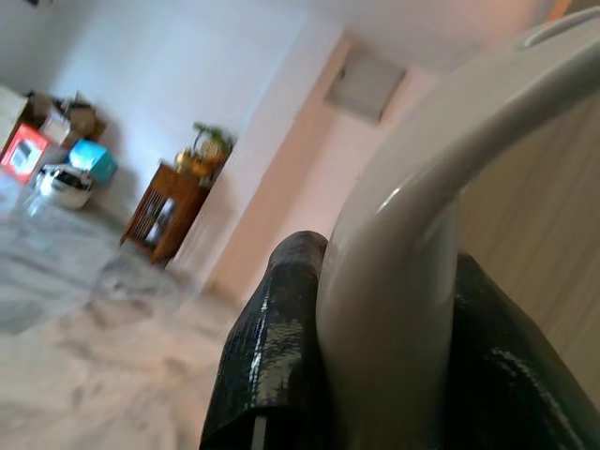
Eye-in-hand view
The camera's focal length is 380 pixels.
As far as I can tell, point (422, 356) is 5.7 cm from the camera.
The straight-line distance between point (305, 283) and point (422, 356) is 2.2 cm.
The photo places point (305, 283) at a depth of 6.7 cm.
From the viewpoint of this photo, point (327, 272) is 5.9 cm away.
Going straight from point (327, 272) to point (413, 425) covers 2.8 cm.
